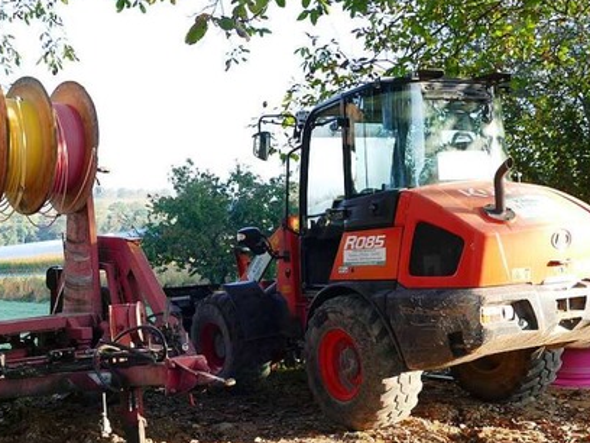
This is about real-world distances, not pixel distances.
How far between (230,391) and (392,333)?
2548mm

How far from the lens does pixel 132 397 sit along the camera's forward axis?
5.22 meters

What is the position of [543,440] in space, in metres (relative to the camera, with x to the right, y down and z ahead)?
(1.70, 1.50, 5.85)

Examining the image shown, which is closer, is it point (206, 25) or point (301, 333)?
point (206, 25)

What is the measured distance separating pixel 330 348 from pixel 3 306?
34.6 feet

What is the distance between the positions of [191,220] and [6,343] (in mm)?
9874

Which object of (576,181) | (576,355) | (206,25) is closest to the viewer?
(206,25)

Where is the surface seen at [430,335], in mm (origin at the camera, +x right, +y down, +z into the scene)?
(873, 737, 5505)

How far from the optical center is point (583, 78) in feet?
40.6

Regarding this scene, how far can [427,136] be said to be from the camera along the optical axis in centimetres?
641

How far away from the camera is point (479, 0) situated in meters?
10.4

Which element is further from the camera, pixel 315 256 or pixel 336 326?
pixel 315 256

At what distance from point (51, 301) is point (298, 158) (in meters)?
2.59

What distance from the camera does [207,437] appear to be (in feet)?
20.0

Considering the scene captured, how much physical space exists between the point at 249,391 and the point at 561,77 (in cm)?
791

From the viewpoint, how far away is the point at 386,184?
6.39 m

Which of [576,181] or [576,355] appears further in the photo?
[576,181]

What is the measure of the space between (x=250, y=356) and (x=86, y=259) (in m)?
1.81

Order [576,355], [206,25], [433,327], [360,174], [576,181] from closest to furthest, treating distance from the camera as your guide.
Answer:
[206,25] < [433,327] < [360,174] < [576,355] < [576,181]

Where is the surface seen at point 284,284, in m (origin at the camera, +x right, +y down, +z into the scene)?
(-0.10, 0.57, 7.56)

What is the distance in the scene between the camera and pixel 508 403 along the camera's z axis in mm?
7021

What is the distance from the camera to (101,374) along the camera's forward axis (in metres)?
5.09

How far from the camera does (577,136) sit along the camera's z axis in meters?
13.4
